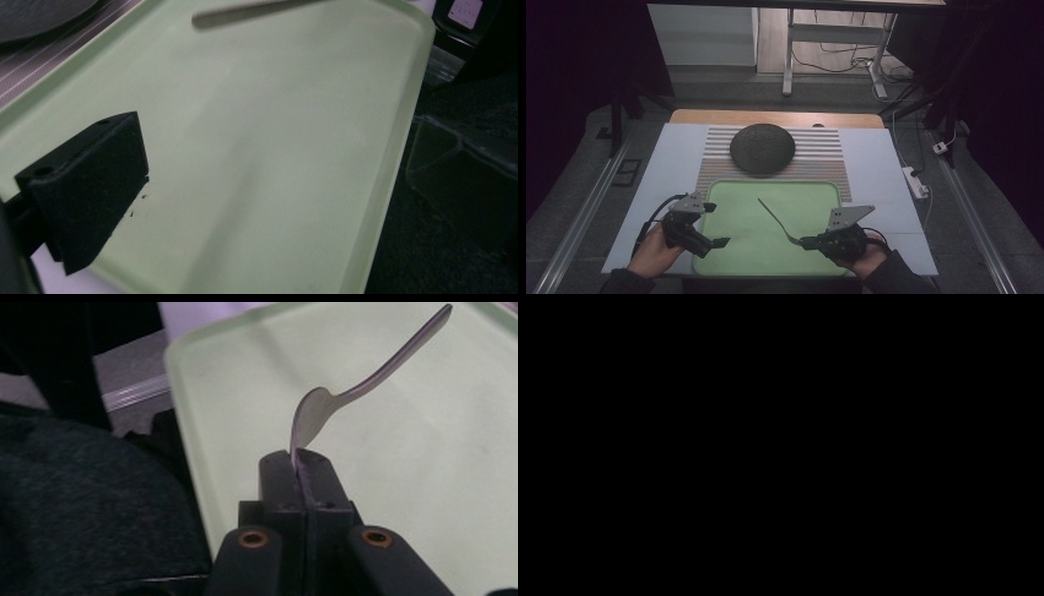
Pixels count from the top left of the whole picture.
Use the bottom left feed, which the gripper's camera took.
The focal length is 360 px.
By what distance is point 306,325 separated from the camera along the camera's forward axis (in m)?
0.330

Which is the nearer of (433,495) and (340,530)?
(340,530)

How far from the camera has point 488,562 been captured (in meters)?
0.182

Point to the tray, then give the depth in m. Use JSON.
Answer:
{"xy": [490, 511], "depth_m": 0.198}

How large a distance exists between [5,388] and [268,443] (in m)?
1.555

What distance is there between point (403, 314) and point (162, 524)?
10.43 inches

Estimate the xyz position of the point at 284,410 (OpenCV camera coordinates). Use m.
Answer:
(0.019, -0.029, 0.272)

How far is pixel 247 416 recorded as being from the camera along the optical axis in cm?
27.4

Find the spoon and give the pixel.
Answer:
(362, 384)

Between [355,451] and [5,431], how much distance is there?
0.280m

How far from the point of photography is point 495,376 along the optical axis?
256mm

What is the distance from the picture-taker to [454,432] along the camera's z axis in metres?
0.233

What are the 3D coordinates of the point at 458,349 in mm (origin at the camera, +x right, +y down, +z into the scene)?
(154, -76, 279)

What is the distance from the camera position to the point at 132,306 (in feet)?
4.241

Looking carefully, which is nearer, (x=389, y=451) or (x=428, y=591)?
(x=428, y=591)

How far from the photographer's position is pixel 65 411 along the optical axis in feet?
1.495

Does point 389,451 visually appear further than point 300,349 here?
No

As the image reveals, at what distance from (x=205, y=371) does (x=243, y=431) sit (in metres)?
0.080

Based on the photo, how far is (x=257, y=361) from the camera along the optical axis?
0.311 metres
